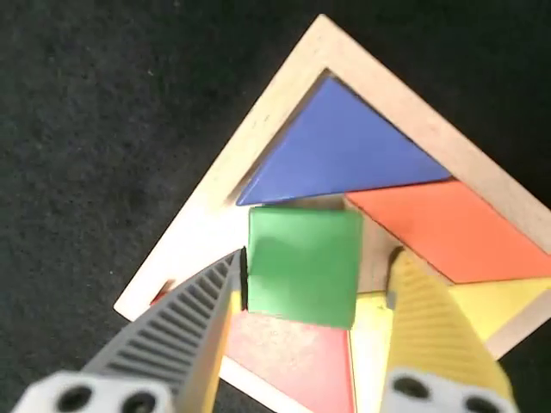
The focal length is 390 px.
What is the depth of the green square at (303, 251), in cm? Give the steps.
Actual size ≈ 4.1 cm
Edge pixels: (300, 321), (306, 209)
Apparent size = √((306 − 300)² + (321 − 209)²) = 112 px
Distance from the camera = focal length × actual size ÷ apparent size = 390 × 4.1 ÷ 112 = 14.3 cm
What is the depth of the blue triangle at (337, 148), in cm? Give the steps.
Actual size ≈ 3.9 cm
Edge pixels: (328, 77), (343, 192)
Apparent size = √((343 − 328)² + (192 − 77)²) = 116 px
Distance from the camera = focal length × actual size ÷ apparent size = 390 × 3.9 ÷ 116 = 13.1 cm
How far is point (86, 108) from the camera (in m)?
0.141
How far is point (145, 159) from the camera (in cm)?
14.5
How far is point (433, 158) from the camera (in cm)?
13.1
